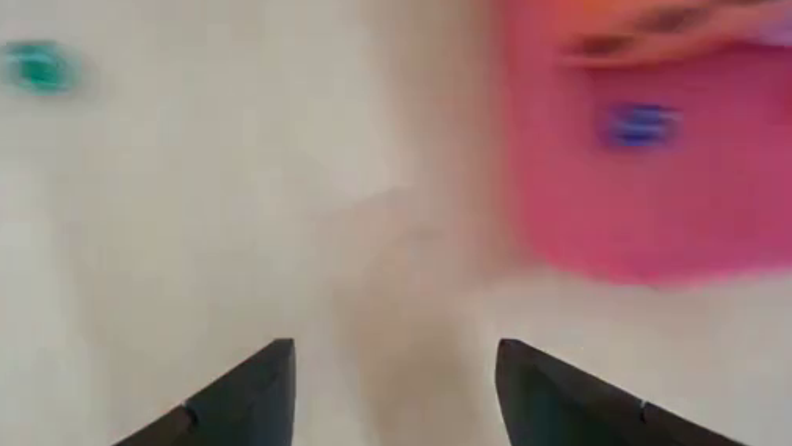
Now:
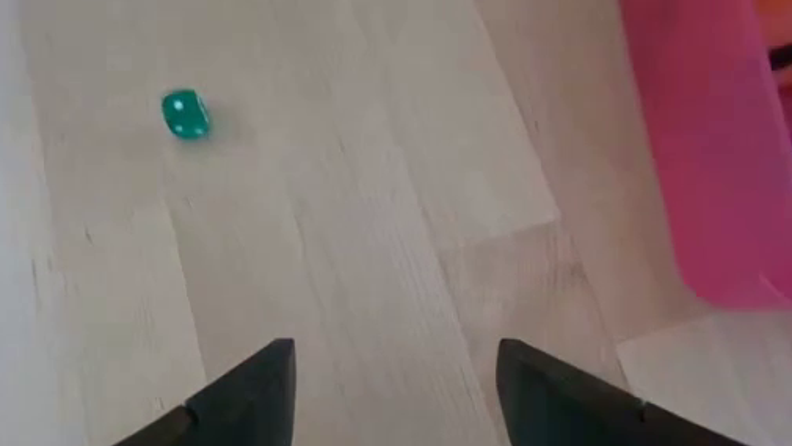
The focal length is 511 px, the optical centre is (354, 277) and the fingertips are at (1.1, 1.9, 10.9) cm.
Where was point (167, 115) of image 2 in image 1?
[14, 68]
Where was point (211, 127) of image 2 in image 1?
[66, 80]
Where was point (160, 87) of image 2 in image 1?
[3, 37]
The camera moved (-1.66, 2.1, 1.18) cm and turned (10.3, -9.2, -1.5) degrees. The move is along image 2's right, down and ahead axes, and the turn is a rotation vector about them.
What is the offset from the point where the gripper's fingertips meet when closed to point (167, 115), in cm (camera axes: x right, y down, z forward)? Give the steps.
Same point in image 1: (14, 68)
Lens distortion: small
Without the rotation = (14, 68) rotated by (-10.3, 9.2, 1.5) degrees = (139, 175)
Disparity in y = 175 - 115 = 60 px
Pixels from centre = 175 - 277 = -102 px
Depth = (focal length * move down - pixels from centre * move ahead) / disparity = (511 * 2.1 - (-102) * 1.18) / 60 = (1073.1 - (-120.36)) / 60 = 1193.46 / 60 = 19.9 cm
Right of the camera = (x - centre x) * depth / focal length = (167 - 354) * 19.9 / 511 = -7.3 cm
Down from the camera = (y - centre y) * depth / focal length = (115 - 277) * 19.9 / 511 = -6.3 cm
Offset = (right, down, depth) - fingertips = (-7.3, -6.3, 19.9) - (1.1, 1.9, 10.9) = (-8.4, -8.2, 9.0) cm
Between the fingers? no
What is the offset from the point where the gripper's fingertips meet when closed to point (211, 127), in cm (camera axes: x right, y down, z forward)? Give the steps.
Same point in image 1: (66, 80)
Lens distortion: small
Without the rotation = (66, 80) rotated by (-10.3, 9.2, 1.5) degrees = (180, 184)
Disparity in y = 184 - 127 = 57 px
Pixels from centre = 184 - 277 = -93 px
Depth = (focal length * move down - pixels from centre * move ahead) / disparity = (511 * 2.1 - (-93) * 1.18) / 57 = (1073.1 - (-109.74)) / 57 = 1182.84 / 57 = 20.8 cm
Right of the camera = (x - centre x) * depth / focal length = (211 - 354) * 20.8 / 511 = -5.8 cm
Down from the camera = (y - centre y) * depth / focal length = (127 - 277) * 20.8 / 511 = -6.1 cm
Offset = (right, down, depth) - fingertips = (-5.8, -6.1, 20.8) - (1.1, 1.9, 10.9) = (-6.9, -8.0, 9.9) cm
Between the fingers? no
